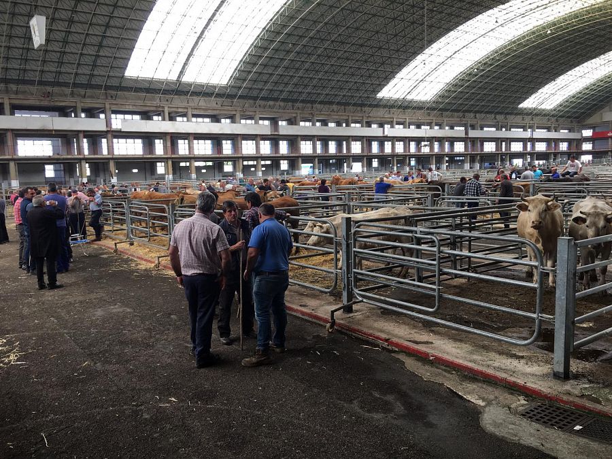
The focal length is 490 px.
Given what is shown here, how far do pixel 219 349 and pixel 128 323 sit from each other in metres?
2.12

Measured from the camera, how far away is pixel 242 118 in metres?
63.5

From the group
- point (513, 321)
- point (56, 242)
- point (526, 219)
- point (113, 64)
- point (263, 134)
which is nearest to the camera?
point (513, 321)

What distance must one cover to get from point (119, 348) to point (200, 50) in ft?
159

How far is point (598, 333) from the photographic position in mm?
5359

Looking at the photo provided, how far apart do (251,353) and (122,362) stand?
1628 mm

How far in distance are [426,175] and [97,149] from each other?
129ft

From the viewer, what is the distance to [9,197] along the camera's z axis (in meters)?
38.5

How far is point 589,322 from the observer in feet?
23.0

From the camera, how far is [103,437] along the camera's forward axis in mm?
4414

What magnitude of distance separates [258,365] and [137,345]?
2011mm

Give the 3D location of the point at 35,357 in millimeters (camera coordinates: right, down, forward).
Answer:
(-3595, 1700, 6496)

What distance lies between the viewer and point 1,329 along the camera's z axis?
7762 mm

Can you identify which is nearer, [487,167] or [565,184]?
[565,184]

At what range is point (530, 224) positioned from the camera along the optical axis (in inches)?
333

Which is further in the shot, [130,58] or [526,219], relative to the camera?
[130,58]

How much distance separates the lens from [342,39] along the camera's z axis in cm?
5269

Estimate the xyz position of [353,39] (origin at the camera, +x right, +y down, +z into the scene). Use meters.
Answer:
(5.22, -20.67, 53.22)

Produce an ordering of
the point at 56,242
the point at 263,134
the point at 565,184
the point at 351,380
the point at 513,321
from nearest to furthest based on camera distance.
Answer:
the point at 351,380, the point at 513,321, the point at 56,242, the point at 565,184, the point at 263,134

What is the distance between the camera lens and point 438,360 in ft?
19.2

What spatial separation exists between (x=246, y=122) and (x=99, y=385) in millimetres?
61380

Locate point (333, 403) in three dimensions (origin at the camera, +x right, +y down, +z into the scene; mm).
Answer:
(277, 1753, 4918)

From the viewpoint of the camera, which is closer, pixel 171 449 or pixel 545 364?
pixel 171 449
